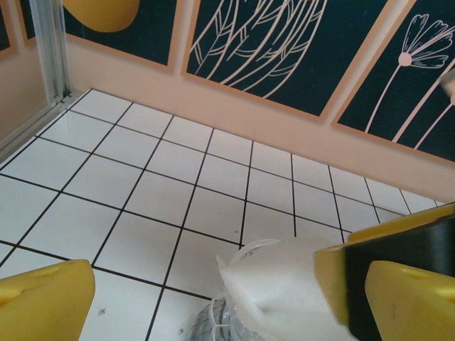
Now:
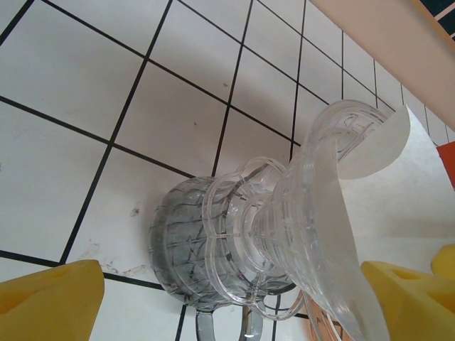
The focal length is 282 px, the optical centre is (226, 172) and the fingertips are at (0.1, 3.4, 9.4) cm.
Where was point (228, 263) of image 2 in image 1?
out of view
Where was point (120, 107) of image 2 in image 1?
[168, 262]
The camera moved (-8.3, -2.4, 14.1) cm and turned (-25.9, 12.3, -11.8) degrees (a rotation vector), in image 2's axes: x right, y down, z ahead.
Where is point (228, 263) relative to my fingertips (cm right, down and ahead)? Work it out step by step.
Same point in image 1: out of view, so can't triangulate
Depth ≈ 17.1 cm
Right of the camera = (x - centre x) · depth / focal length = (228 - 226) · 17.1 / 282 = 0.1 cm
Down from the camera = (y - centre y) · depth / focal length = (263 - 172) · 17.1 / 282 = 5.5 cm
Offset = (right, down, depth) - fingertips = (0.1, 5.5, 17.1) - (0.1, 3.4, 9.4) = (0.0, 2.1, 7.7) cm
Would the fingertips close on that exact spot? no
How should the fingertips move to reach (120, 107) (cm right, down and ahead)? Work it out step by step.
Same point in image 1: (168, 262)
Lens distortion: small
Without the rotation = (168, 262) rotated by (25.9, -12.3, 11.8) degrees = (98, 113)
Shift in x = 98 - 120 = -22 px
Pixels from centre = 98 - 226 = -128 px
Depth = (focal length · move right - pixels from centre · move ahead) / shift = (282 · (-8.3) - (-128) · 14.1) / (-22) = (-2340.6 - (-1804.8)) / (-22) = -535.8 / (-22) = 24.4 cm
Right of the camera = (x - centre x) · depth / focal length = (120 - 226) · 24.4 / 282 = -9.2 cm
Down from the camera = (y - centre y) · depth / focal length = (107 - 172) · 24.4 / 282 = -5.6 cm
Offset = (right, down, depth) - fingertips = (-9.2, -5.6, 24.4) - (0.1, 3.4, 9.4) = (-9.3, -9.0, 15.0) cm
Would the fingertips close on that exact spot? no
